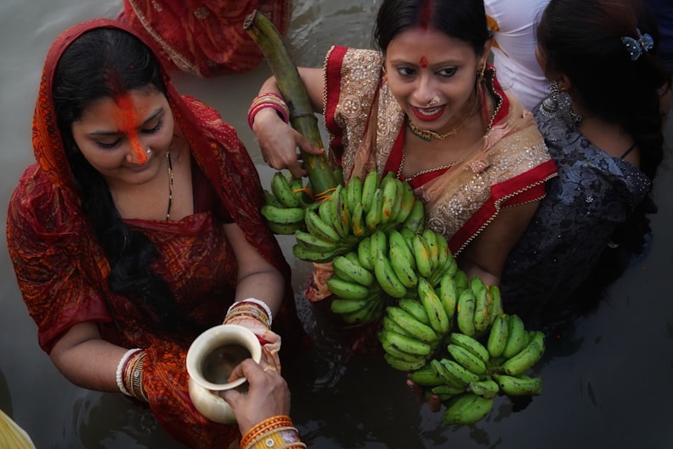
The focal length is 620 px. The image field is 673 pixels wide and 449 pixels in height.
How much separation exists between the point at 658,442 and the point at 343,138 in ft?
8.05

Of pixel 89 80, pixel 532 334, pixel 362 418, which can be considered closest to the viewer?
pixel 89 80

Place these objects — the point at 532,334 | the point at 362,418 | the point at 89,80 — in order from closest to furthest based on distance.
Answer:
the point at 89,80 < the point at 532,334 < the point at 362,418

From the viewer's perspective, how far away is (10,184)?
4715 mm

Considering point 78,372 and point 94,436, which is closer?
point 78,372

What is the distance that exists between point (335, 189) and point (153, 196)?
74 centimetres

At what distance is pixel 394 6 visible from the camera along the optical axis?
2.31 m

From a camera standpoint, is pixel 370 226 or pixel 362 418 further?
pixel 362 418

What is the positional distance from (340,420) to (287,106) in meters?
1.89

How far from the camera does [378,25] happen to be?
8.10ft

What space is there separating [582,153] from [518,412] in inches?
66.2

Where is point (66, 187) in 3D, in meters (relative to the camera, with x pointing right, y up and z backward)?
(-0.99, 0.14, -2.31)

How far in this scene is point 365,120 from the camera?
9.25 ft

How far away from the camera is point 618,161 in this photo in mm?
2569

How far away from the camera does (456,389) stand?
229 centimetres

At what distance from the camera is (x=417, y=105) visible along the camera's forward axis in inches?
94.6

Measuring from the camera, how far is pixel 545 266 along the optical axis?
9.17ft

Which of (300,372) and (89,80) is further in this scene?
(300,372)

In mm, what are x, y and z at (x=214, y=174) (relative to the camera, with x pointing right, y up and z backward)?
(-494, 202, -2529)

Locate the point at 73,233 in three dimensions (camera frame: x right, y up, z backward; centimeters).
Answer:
(-100, -3, -240)

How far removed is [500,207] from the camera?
98.5 inches

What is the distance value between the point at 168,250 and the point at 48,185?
0.51 meters

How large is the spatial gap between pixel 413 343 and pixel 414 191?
0.72m
